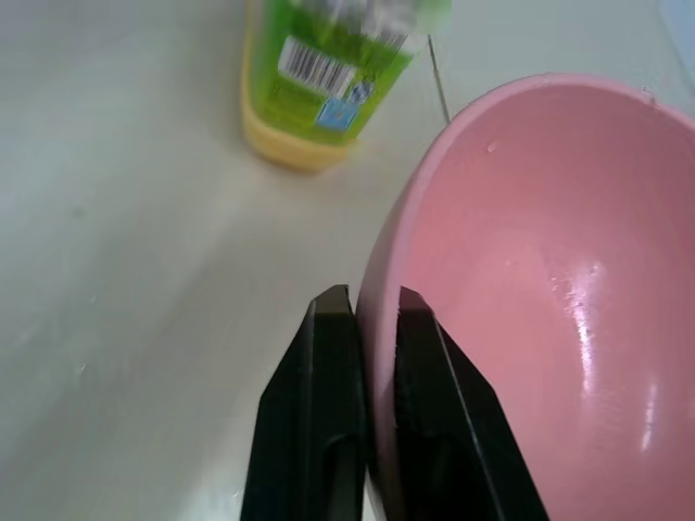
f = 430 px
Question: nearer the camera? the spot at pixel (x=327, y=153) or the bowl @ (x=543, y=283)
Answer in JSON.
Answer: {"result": "bowl @ (x=543, y=283)"}

